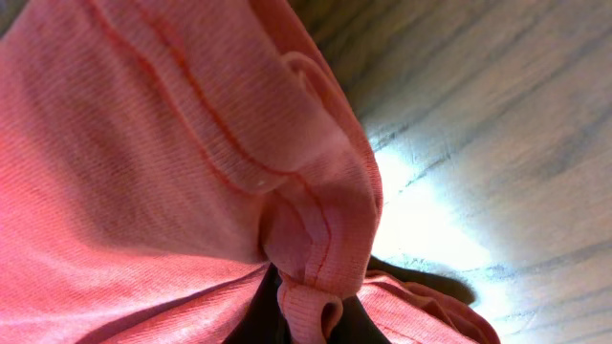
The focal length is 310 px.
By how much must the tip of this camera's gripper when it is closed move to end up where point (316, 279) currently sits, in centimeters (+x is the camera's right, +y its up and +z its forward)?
(0.4, 0.7, -1.7)

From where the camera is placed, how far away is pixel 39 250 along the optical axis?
0.270ft

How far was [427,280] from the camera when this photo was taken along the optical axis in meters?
0.104

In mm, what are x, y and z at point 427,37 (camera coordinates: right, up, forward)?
(27, 28, 66)

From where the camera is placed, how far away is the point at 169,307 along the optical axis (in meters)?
0.101

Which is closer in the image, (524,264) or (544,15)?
(544,15)

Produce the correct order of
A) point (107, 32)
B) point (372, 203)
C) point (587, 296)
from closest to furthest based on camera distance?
point (107, 32) < point (372, 203) < point (587, 296)

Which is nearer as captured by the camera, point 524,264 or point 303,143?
point 303,143

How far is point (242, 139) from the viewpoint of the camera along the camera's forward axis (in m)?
0.069

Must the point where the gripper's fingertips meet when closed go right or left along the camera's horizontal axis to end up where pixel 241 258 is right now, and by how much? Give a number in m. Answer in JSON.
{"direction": "left", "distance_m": 0.017}

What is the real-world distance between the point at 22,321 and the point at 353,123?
12.3 cm

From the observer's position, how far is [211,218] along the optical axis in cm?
7.8

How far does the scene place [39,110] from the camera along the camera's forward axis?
6.6 centimetres

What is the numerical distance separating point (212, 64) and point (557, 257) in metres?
0.118

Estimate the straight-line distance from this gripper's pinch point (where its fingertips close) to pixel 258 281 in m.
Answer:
0.013

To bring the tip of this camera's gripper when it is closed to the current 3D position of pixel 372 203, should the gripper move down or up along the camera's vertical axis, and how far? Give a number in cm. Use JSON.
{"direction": "up", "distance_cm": 2.6}

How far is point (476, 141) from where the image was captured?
78mm

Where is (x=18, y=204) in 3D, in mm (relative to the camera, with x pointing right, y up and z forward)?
(-70, -8, 75)

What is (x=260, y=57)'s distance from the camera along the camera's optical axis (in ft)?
0.208

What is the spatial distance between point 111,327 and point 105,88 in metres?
0.085

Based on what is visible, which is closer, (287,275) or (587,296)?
(287,275)

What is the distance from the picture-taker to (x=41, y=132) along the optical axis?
6.8 cm

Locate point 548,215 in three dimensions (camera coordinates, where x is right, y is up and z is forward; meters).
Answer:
(0.072, -0.013, 0.090)

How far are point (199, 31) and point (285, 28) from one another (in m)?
0.017

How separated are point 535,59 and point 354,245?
0.060m

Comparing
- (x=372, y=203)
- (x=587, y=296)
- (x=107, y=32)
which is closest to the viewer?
(x=107, y=32)
